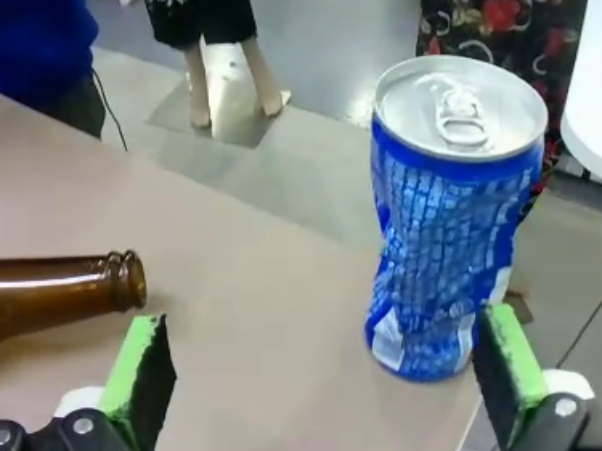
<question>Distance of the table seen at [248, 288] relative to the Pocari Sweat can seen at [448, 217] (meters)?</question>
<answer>~0.136m</answer>
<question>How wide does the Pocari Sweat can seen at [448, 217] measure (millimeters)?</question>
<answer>Around 47mm, I'd say.</answer>
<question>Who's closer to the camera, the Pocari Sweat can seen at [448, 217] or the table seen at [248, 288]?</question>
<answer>The closer one is the Pocari Sweat can.</answer>
